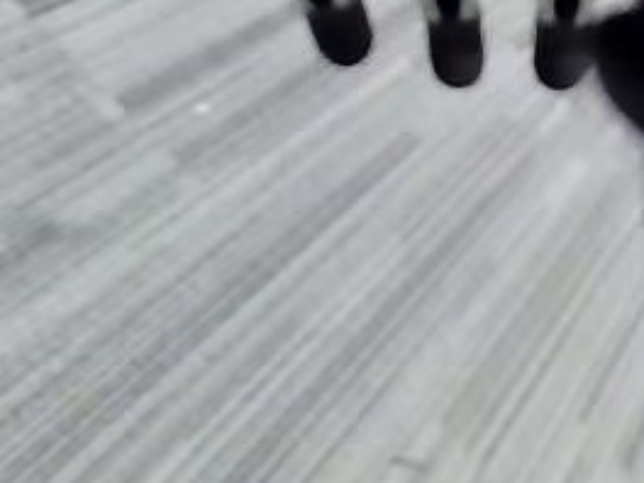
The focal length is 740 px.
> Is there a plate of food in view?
No.
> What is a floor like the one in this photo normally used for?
Walking and standing on.
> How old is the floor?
Can't tell from the photo.
> Length of the straight line joining the floor at [145, 393] and pixel [489, 76]? Round it.
They're about 0.46 metres apart.
> Which would the camera see as farther away: pixel [347, 208] or the floor at [145, 393]?
Pixel [347, 208], by depth.
